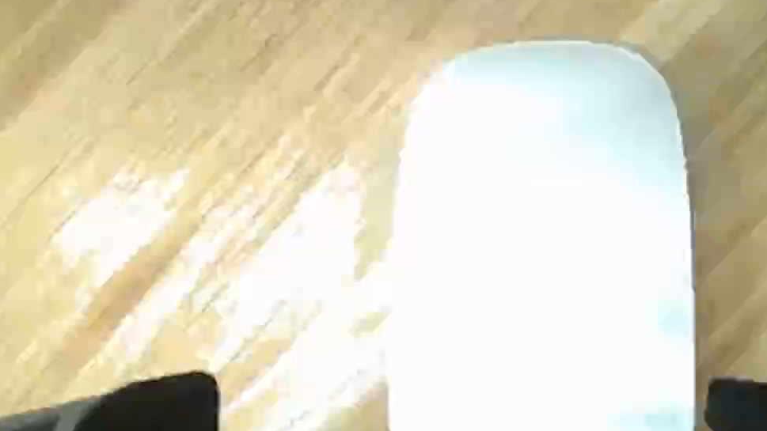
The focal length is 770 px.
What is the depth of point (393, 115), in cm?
17.5
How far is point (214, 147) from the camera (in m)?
0.18
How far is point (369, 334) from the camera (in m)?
0.17
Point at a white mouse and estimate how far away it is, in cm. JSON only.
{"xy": [541, 233], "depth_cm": 15.6}
